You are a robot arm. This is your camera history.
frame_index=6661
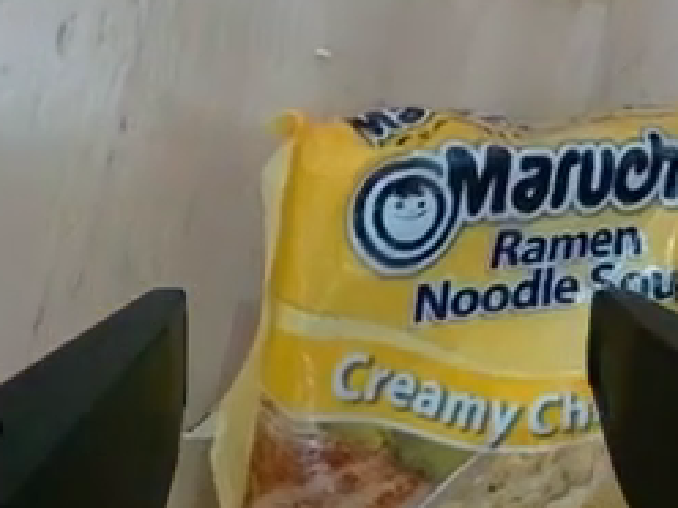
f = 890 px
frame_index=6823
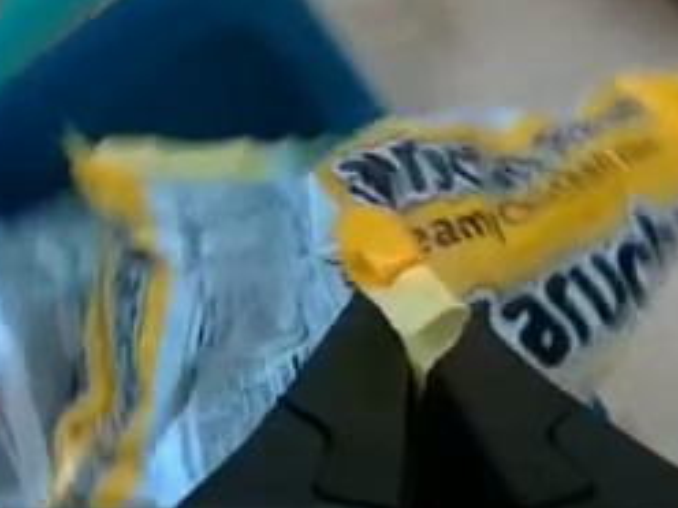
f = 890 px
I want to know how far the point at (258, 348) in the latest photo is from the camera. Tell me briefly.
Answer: Roughly 8.6in from the viewpoint.
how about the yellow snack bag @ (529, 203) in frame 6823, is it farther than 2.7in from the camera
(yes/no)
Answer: Yes.
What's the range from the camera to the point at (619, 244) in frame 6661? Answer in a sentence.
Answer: I'd estimate 7.3in.
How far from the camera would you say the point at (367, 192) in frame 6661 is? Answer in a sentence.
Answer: The depth is 6.1in.
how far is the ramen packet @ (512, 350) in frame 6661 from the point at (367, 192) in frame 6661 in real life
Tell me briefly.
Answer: About 2.0in apart.
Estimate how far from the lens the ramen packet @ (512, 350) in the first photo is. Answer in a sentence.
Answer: The camera is 7.2in from the ramen packet @ (512, 350) in the first photo.
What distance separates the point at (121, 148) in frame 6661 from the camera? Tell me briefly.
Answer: 6.9in, roughly.
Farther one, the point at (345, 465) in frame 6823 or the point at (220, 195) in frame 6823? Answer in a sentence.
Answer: The point at (220, 195) in frame 6823 is the farther one.
